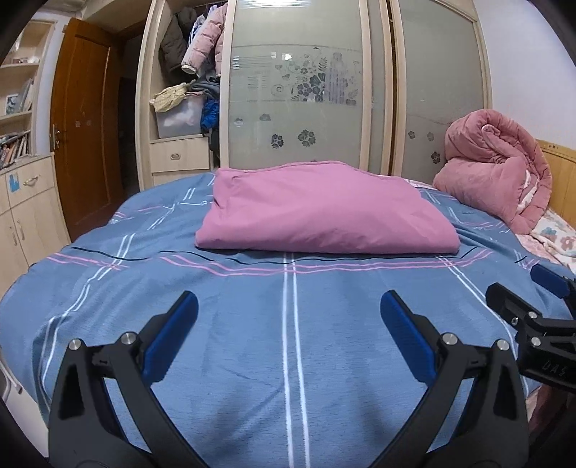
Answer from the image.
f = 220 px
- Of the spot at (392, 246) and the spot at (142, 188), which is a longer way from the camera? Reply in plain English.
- The spot at (142, 188) sits farther back.
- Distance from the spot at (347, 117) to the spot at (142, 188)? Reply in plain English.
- Close to 130.6 cm.
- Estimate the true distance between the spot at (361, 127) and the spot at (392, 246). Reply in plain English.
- Roughly 94.6 cm in a straight line.
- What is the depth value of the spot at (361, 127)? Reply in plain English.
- Approximately 106.0 cm.
